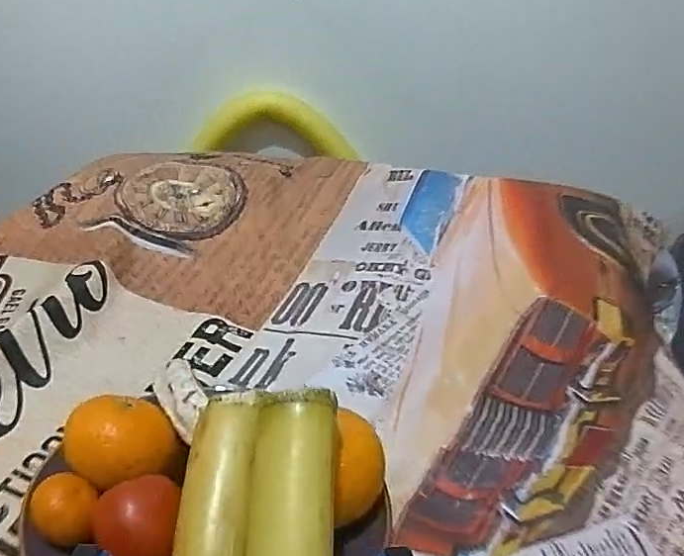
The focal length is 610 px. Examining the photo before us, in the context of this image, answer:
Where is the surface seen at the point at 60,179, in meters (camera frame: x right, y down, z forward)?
(-0.700, -0.278, 1.445)

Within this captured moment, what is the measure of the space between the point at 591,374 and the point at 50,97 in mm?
1370

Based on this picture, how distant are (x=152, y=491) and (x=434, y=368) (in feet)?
0.683

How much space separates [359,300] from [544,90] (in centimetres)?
100.0

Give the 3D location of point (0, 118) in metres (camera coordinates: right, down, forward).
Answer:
(-0.835, -0.451, 1.360)

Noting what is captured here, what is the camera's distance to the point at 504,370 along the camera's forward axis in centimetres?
40.9

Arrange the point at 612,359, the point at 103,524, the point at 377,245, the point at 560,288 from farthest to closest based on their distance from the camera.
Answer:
the point at 377,245, the point at 560,288, the point at 612,359, the point at 103,524

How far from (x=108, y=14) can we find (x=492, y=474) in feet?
4.275

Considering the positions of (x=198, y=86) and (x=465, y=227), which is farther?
(x=198, y=86)

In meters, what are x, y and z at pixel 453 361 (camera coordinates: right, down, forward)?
(0.075, 0.054, 0.405)

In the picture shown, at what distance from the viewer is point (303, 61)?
4.215 ft

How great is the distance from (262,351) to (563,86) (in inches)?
43.13

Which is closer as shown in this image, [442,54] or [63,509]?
[63,509]

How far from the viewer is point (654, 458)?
1.130ft

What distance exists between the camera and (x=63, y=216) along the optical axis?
1.835 ft

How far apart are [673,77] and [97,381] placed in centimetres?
134.6

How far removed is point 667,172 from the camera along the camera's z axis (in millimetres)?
1309

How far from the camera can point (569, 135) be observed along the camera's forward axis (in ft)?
4.277

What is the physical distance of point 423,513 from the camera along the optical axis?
312 millimetres

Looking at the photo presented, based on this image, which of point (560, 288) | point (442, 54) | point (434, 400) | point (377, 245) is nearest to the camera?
point (434, 400)

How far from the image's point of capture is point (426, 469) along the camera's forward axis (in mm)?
337

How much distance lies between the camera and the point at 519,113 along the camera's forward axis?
129.6cm
